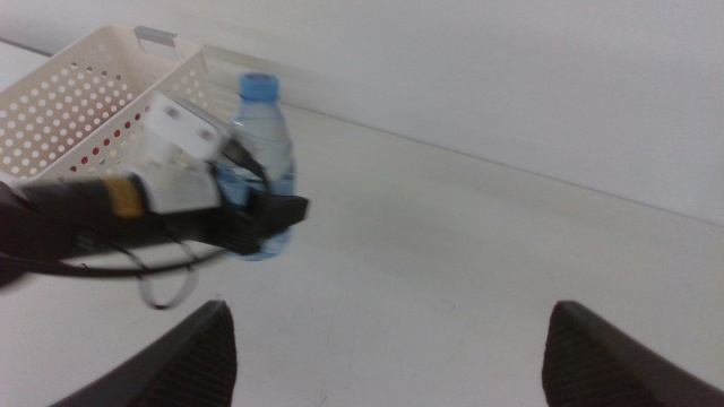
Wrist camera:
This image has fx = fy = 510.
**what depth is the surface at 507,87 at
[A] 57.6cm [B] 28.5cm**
A

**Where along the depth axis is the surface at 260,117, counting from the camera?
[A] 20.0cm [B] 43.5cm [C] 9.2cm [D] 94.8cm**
B

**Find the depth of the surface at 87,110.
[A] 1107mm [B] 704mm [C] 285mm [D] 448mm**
B

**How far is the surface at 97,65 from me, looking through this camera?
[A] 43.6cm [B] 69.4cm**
B

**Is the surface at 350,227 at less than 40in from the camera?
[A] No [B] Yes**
B

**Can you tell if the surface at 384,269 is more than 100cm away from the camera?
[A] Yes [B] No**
B

